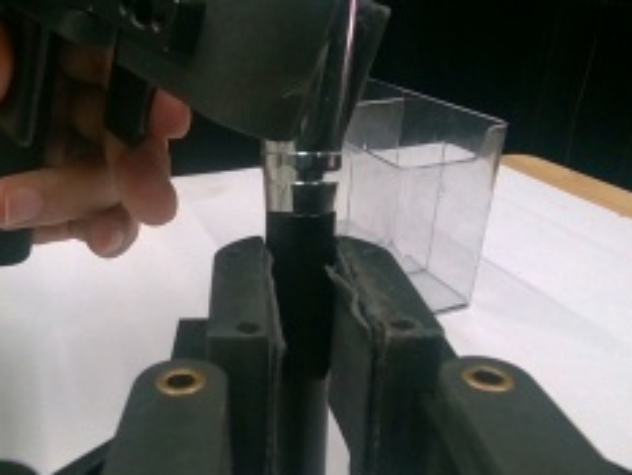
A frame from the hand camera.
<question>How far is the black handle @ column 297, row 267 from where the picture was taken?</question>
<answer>8.7 cm.</answer>
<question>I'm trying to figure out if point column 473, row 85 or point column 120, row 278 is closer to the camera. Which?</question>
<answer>Point column 120, row 278.</answer>
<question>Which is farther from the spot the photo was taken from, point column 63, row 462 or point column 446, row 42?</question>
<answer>Point column 446, row 42.</answer>
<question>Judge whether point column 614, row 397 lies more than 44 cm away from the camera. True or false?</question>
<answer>False.</answer>
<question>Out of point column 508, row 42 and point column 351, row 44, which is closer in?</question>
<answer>Point column 351, row 44.</answer>
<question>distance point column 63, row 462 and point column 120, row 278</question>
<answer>14.3 cm.</answer>
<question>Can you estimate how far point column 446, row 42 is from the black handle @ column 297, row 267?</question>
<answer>127.2 cm.</answer>
